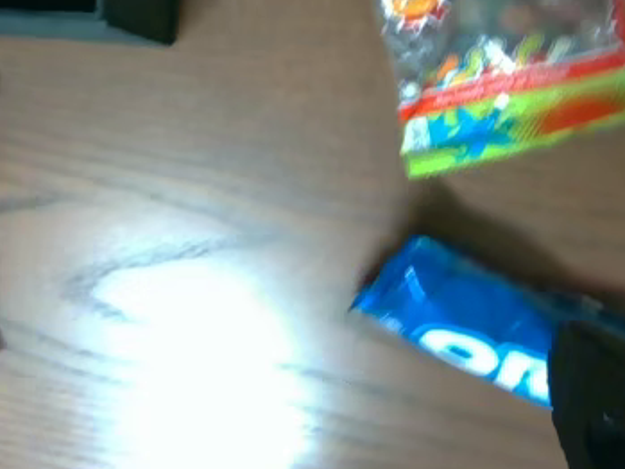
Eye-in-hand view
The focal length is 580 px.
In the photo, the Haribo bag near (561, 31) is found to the right of the gripper.
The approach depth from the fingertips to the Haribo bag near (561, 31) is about 6.1 inches.
